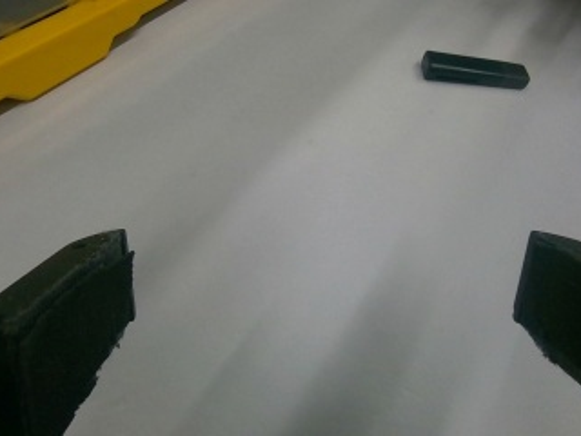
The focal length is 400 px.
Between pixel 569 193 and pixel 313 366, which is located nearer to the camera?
pixel 313 366

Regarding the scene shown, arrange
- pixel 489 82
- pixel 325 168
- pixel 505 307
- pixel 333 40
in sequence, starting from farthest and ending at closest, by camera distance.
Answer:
pixel 333 40 → pixel 489 82 → pixel 325 168 → pixel 505 307

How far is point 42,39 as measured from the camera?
7.42 inches

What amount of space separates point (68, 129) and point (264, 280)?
12.4cm

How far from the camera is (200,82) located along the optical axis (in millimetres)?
219

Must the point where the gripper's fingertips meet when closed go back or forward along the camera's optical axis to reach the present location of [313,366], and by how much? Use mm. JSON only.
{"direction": "forward", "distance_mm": 26}

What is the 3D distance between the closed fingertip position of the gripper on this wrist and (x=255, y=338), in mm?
52

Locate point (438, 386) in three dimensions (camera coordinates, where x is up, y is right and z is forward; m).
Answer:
(-0.060, 0.053, 0.140)

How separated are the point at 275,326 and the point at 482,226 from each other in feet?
0.347

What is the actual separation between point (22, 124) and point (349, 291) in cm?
17.5

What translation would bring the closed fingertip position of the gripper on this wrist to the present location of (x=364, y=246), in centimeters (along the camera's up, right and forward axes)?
(-0.4, 2.2, 5.5)

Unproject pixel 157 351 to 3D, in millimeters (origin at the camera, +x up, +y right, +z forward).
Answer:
(-47, -47, 138)

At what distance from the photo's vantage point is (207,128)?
7.88 inches

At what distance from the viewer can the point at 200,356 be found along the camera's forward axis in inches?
5.44

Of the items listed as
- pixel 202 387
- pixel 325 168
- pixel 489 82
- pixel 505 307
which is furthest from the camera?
pixel 489 82

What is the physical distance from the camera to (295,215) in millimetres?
175

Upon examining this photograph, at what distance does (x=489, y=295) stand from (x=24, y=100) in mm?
239

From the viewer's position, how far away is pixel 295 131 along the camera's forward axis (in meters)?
0.204

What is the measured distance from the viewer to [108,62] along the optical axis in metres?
0.222

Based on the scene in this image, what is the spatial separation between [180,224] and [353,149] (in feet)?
0.304

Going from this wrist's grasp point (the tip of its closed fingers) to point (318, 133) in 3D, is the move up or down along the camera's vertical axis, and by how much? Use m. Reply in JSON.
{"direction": "up", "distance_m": 0.051}

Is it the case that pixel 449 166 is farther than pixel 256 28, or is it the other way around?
pixel 256 28

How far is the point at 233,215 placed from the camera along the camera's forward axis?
172 millimetres

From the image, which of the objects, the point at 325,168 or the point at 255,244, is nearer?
the point at 255,244

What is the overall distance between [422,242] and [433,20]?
0.185 meters

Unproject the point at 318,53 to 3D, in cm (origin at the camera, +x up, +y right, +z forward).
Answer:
(10.1, 1.7, 24.3)

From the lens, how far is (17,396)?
5.5 cm
